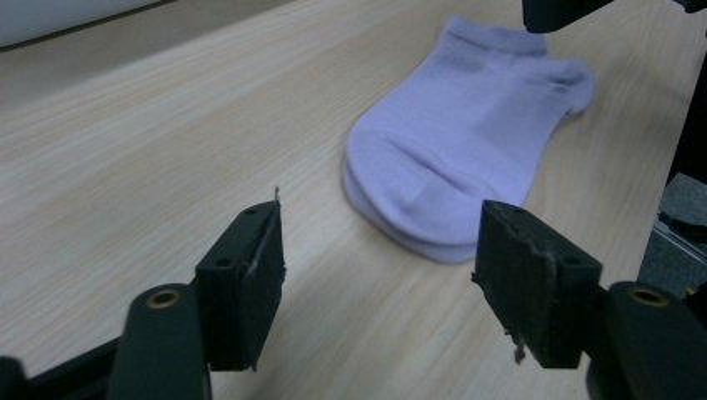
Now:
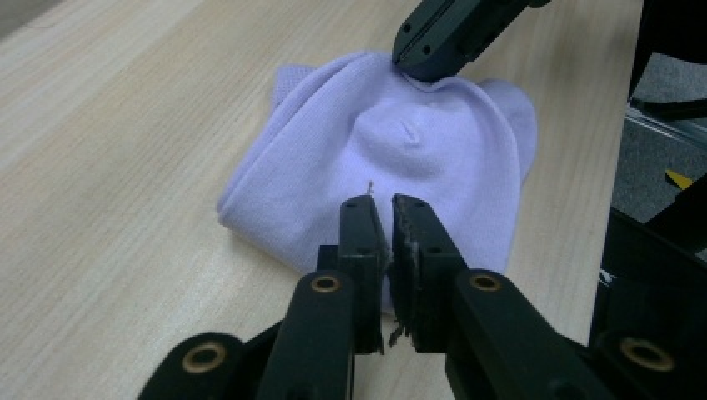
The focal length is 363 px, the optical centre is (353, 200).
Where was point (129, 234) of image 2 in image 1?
[329, 144]
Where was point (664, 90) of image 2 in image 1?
[693, 213]
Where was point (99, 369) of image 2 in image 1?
[310, 212]
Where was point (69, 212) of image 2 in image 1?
[294, 121]
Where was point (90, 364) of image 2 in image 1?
[305, 208]
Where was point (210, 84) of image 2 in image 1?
[383, 73]
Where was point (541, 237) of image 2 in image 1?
[600, 227]
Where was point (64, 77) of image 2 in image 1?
[293, 45]
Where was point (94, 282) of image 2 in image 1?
[308, 164]
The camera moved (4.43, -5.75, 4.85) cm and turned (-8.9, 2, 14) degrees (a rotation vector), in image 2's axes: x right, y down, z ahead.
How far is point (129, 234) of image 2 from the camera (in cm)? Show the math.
Match in image 1: (329, 144)
Lens distortion: small
Corrected for the turn = (329, 144) rotated by (8.9, -2, -14) degrees = (295, 94)
Disparity in x = 295 - 129 = 166 px
Pixels from centre = 295 - 353 = -58 px
Depth = (focal length · move right - pixels from centre · move ahead) / disparity = (363 · 4.43 - (-58) · 4.85) / 166 = (1608.09 - (-281.3)) / 166 = 1889.39 / 166 = 11.4 cm
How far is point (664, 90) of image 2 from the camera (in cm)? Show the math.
Match in image 1: (693, 213)
Lens distortion: small
Corrected for the turn = (693, 213) rotated by (8.9, -2, -14) degrees = (664, 77)
Disparity in y = 77 - 90 = -13 px
Pixels from centre = 77 - 200 = -123 px
Depth = (focal length · move down - pixels from centre · move ahead) / disparity = (363 · (-5.75) - (-123) · 4.85) / (-13) = (-2087.25 - (-596.55)) / (-13) = -1490.7 / (-13) = 114.7 cm
